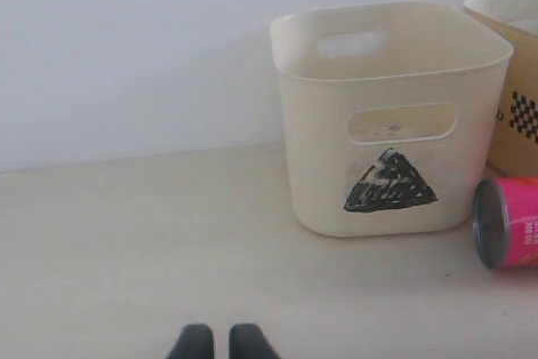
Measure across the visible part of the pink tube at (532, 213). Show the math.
Physical size ≈ 6.0 cm
Edge pixels: (530, 177), (536, 265)
Size in pixels = sqrt((536 - 530)^2 + (265 - 177)^2) = 88 px
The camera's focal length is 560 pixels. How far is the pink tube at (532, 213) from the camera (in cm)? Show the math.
Depth = focal length * physical size / size in pixels = 560 * 6.0 / 88 = 38.2 cm
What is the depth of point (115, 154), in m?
0.674
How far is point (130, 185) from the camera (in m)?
0.613
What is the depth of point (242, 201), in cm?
55.9
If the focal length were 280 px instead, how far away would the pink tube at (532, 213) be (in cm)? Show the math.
Depth = focal length * physical size / size in pixels = 280 * 6.0 / 88 = 19.1 cm
